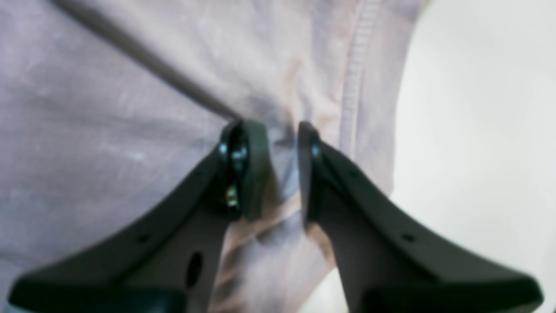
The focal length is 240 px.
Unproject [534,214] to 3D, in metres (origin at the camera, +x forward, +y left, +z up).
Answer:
(0.156, -0.171, -0.039)

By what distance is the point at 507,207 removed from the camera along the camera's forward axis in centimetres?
15.3

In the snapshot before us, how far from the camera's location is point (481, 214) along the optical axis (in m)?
0.15

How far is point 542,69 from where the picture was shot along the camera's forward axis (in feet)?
0.46

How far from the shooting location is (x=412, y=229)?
58mm

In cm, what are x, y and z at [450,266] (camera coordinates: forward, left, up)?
(4.7, -3.4, -2.2)

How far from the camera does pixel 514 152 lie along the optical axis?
0.485 ft

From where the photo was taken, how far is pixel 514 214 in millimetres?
155

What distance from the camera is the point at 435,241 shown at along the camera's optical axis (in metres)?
0.06

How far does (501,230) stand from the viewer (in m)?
0.15

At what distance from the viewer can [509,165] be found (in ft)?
0.49

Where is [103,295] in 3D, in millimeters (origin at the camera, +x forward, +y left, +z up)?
(39, 29, -23)
